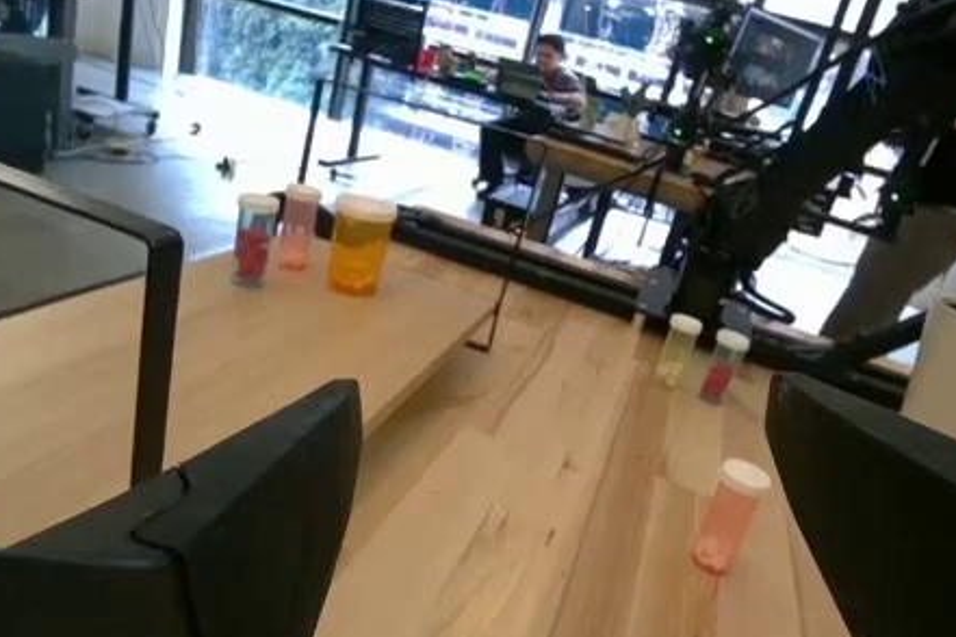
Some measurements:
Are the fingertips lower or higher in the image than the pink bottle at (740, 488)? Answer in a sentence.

In the image, the fingertips appear higher than the pink bottle at (740, 488).

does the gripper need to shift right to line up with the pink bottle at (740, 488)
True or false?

True.

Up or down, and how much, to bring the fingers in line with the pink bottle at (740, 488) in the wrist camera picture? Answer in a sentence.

The end-effector-frame vertical offset from the gripper line to the pink bottle at (740, 488) comes out to 17.7 centimetres down.

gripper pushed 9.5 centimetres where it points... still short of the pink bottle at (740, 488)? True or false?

True.

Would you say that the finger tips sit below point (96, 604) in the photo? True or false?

False.

